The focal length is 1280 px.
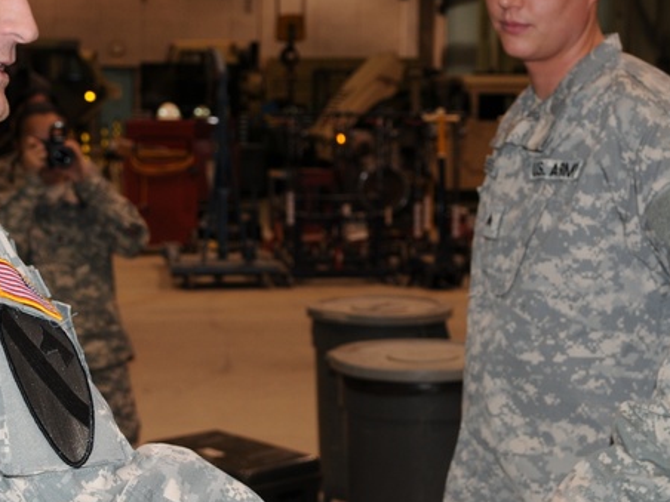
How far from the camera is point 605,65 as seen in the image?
2.74 metres

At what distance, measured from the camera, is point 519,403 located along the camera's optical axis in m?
2.70

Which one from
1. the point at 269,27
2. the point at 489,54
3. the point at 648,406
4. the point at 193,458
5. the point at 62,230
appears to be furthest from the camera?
the point at 269,27

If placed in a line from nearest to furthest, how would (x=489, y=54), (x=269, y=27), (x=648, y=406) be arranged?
(x=648, y=406)
(x=489, y=54)
(x=269, y=27)

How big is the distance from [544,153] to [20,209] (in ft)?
9.40

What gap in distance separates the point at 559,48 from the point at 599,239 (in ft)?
1.50

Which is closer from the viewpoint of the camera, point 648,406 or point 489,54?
point 648,406

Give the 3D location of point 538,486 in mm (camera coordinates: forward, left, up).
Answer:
(2636, -420, -483)

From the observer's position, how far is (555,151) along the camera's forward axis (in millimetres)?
2714

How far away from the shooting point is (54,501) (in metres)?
1.47

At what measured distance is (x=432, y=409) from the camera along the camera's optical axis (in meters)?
4.16

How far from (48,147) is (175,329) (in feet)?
16.4

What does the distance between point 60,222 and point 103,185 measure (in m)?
0.22

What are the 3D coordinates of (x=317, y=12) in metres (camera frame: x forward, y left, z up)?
(22.57, 0.30, 4.24)

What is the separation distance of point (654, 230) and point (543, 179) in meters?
0.29

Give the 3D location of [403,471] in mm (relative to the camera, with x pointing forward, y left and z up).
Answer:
(4208, -227, -718)

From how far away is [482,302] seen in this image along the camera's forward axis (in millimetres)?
2849

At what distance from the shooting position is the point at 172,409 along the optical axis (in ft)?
24.3

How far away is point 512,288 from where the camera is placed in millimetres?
2743

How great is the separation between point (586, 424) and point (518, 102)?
874 mm

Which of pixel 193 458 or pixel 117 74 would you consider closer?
pixel 193 458

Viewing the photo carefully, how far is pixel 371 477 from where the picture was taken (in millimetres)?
4280
